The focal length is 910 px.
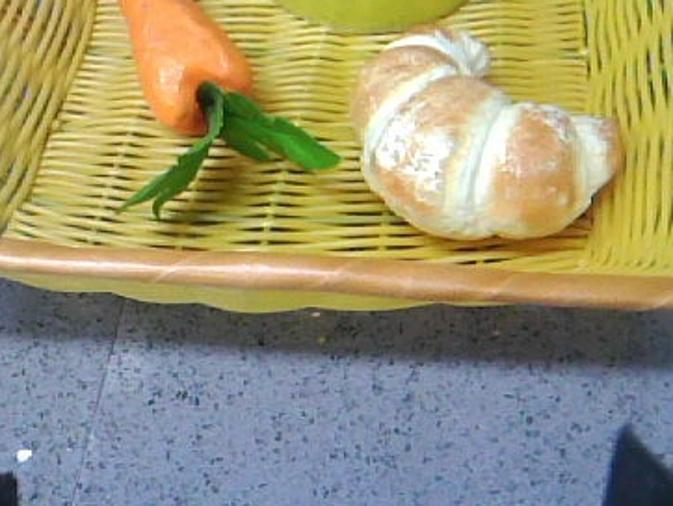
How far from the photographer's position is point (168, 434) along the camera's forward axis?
1.029ft

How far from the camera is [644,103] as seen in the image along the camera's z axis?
339mm

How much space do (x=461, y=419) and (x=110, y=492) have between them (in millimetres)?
122

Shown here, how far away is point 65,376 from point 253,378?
6.8 cm

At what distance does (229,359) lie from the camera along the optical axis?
12.93 inches

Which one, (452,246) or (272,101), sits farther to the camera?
(272,101)

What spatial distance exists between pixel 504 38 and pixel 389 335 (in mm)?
148

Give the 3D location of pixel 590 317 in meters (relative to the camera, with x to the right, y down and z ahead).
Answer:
(0.092, 0.023, 0.337)

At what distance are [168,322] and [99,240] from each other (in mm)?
39

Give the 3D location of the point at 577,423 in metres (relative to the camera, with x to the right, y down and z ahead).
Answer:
(0.082, 0.058, 0.316)

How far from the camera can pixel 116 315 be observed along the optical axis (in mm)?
338

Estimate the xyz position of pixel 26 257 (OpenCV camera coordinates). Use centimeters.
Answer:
(-8.7, 0.1, 25.4)

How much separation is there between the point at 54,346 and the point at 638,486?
26.6 centimetres

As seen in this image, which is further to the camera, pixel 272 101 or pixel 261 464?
pixel 272 101

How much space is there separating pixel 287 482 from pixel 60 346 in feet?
0.324

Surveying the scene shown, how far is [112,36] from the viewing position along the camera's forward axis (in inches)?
15.66

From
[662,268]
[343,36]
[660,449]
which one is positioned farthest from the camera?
[343,36]

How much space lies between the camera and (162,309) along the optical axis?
0.339 m

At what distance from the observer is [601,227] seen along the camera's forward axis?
329 millimetres

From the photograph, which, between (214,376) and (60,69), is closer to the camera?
(214,376)

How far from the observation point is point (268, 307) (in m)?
0.301

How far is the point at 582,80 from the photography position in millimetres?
384

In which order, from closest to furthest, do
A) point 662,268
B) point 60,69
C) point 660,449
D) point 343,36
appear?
point 662,268 < point 660,449 < point 60,69 < point 343,36
